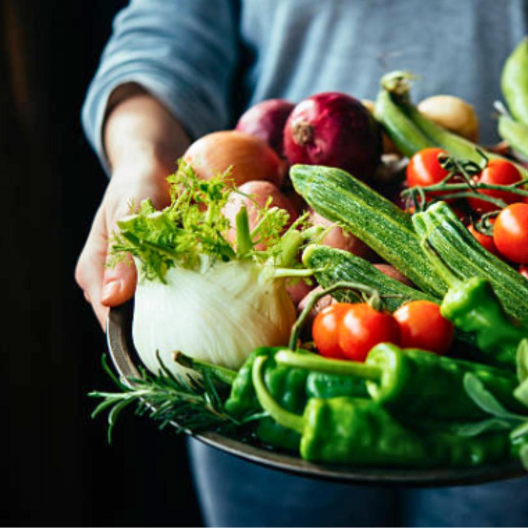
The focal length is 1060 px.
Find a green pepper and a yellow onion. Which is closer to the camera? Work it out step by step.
Green pepper: at (372, 434), depth ~ 61.8 cm
Yellow onion: at (235, 157), depth ~ 87.2 cm
Compare the depths: 61.8 < 87.2
Closer: green pepper
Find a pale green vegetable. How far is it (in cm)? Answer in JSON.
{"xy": [209, 276], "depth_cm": 68.9}
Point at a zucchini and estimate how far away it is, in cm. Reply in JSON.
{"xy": [368, 220], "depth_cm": 78.0}
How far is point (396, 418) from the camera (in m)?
0.627
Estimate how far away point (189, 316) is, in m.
0.681
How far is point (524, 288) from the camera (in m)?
0.713
